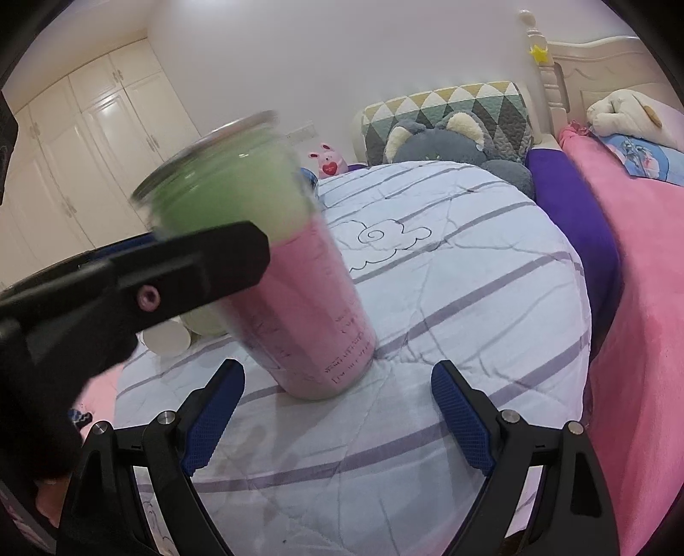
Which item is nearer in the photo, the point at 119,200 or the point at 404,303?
the point at 404,303

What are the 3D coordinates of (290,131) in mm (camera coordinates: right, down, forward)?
(-269, -934, 1296)

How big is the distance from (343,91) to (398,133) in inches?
18.41

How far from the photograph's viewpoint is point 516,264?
14.0 cm

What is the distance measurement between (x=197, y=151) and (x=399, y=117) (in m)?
1.021

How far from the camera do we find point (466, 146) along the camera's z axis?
0.641 metres

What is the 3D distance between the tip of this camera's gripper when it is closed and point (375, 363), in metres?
0.021

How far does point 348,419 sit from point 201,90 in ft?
7.006

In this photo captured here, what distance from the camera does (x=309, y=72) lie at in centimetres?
95.1

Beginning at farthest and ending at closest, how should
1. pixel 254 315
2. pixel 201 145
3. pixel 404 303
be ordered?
pixel 404 303 → pixel 254 315 → pixel 201 145

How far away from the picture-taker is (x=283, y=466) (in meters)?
0.109

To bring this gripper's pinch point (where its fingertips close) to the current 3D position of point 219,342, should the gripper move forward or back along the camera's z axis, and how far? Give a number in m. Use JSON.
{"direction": "forward", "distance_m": 0.085}

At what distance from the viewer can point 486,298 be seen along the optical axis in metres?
0.133

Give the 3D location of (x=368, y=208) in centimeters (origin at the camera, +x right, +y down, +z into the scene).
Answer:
(3.5, -9.7, 28.8)

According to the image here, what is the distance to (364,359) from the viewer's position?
12.8 cm

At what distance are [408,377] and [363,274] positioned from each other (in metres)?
0.097

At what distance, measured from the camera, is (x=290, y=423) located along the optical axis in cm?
12.8

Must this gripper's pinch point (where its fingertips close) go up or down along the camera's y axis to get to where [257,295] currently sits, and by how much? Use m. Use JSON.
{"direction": "up", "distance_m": 0.036}

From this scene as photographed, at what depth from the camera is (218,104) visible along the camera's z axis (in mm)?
1329

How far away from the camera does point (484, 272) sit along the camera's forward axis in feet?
0.485

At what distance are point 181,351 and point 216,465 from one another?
0.148 m

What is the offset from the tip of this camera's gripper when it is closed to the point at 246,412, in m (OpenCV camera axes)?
(-0.057, 0.037, 0.016)

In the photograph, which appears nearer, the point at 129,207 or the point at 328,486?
the point at 328,486

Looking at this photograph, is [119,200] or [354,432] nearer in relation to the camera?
[354,432]

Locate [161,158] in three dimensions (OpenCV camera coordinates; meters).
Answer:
(-1.316, -1.007, 1.458)

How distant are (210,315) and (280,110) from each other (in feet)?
4.812

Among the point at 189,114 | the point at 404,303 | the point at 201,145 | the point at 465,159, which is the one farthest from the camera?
the point at 189,114
